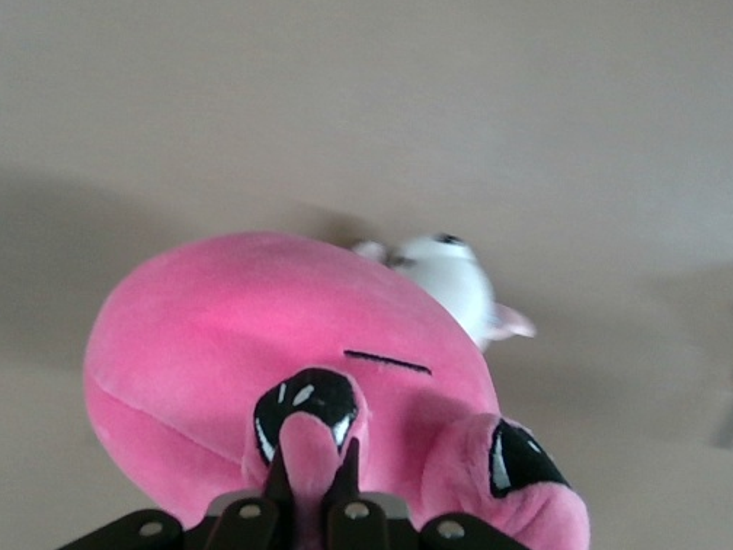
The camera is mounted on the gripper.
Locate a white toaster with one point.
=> There isn't a white toaster in this view.
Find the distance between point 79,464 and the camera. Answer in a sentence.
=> The estimated depth of point 79,464 from the camera is 518 mm.
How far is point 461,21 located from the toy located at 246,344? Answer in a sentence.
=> A string stretched from point 461,21 to the toy located at 246,344 would measure 453 mm.
